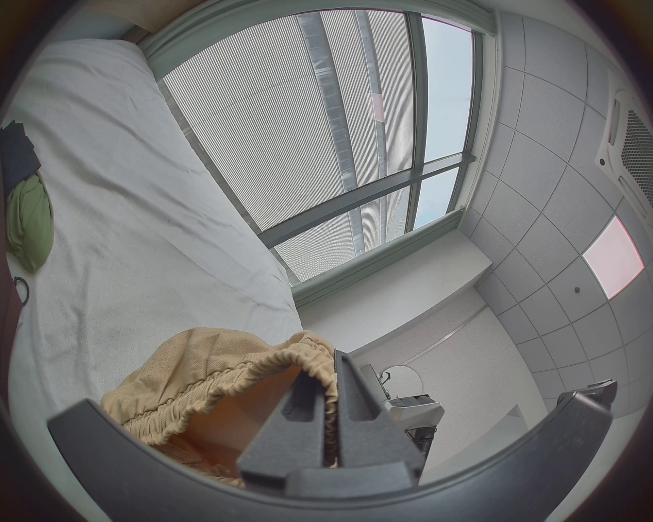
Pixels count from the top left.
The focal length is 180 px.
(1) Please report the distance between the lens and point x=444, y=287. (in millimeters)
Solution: It's 2032 millimeters away.
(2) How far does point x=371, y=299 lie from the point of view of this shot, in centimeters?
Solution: About 215.7 centimeters.
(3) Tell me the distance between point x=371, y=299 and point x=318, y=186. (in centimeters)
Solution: approx 148.6 centimeters
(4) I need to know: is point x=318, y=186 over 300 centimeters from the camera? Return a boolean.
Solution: false
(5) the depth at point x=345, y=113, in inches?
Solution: The depth is 39.1 inches.
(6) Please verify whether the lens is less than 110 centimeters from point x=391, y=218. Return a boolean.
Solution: false
